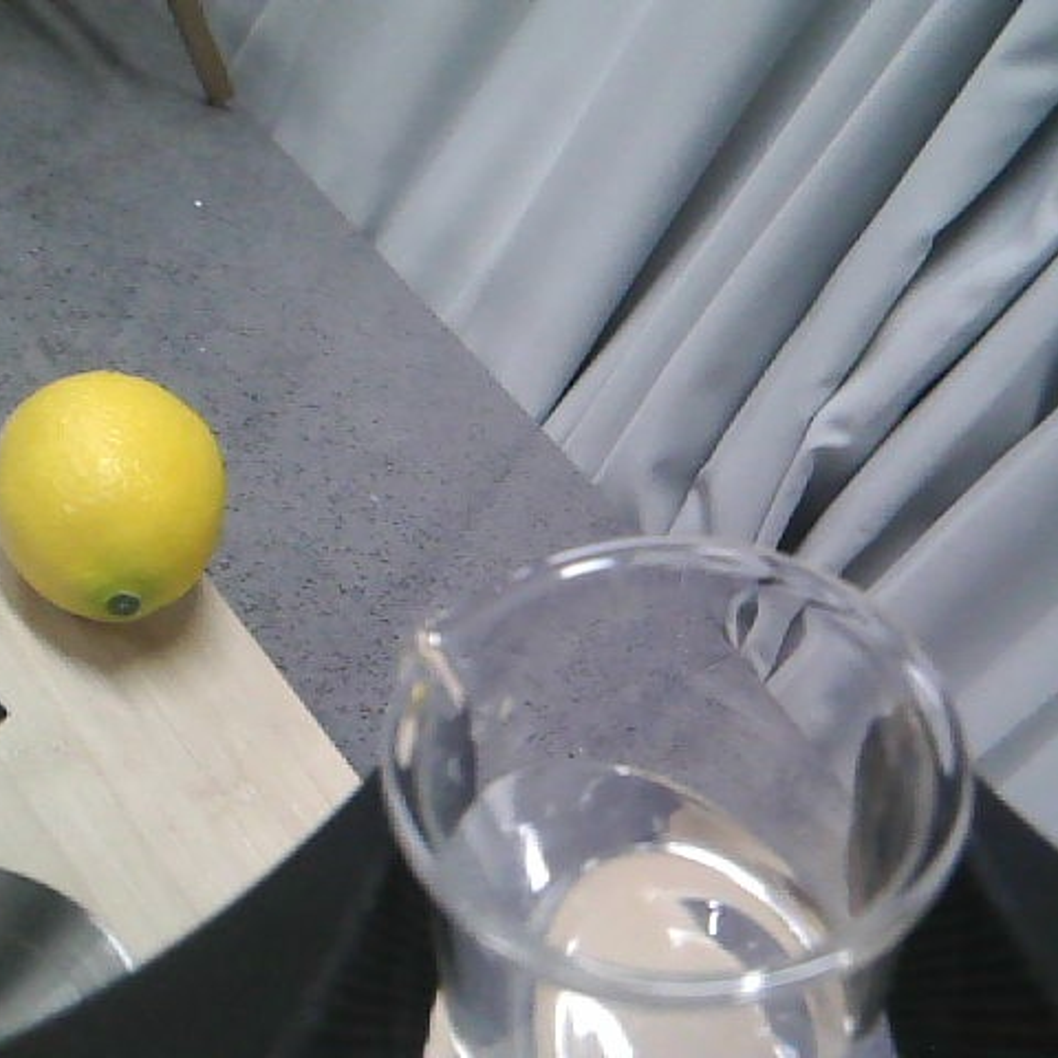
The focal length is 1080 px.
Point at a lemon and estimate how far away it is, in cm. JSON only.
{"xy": [109, 468], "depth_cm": 31.1}
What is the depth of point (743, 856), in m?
0.121
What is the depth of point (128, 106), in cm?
68.7
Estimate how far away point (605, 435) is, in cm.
69.8
